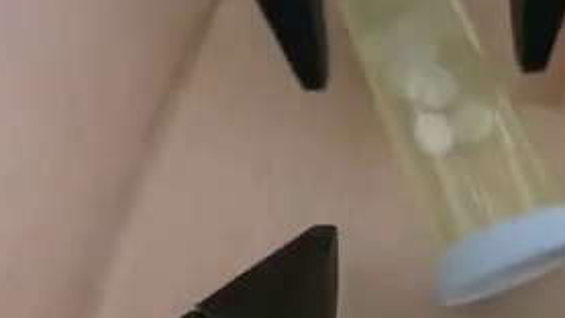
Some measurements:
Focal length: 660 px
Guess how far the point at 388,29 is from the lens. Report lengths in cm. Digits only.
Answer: 13.2
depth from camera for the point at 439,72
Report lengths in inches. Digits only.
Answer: 4.9
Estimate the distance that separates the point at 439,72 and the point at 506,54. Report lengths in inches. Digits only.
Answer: 0.6
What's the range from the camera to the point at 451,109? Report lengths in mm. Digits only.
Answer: 121
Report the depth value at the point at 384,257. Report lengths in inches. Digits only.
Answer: 4.8
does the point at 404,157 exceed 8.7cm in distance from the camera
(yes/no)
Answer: yes
